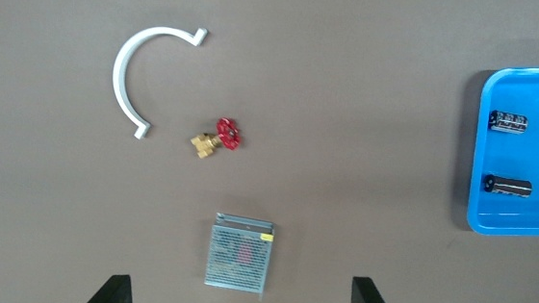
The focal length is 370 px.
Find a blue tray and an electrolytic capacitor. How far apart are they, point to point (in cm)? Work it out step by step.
Blue tray: pixel (534, 156), depth ≈ 59.7 cm
Electrolytic capacitor: pixel (498, 185), depth ≈ 58.0 cm
Gap in the image plane ≈ 8.4 cm
Depth gap = 59.7 − 58.0 = 1.7 cm
Distance = √(gap in the image plane² + depth gap²) = √(8.4² + 1.7²) = 8.6 cm
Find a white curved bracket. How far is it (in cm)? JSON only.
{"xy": [130, 46], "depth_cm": 56.5}
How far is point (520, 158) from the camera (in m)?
0.599
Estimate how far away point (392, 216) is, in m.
0.630
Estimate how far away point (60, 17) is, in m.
0.578
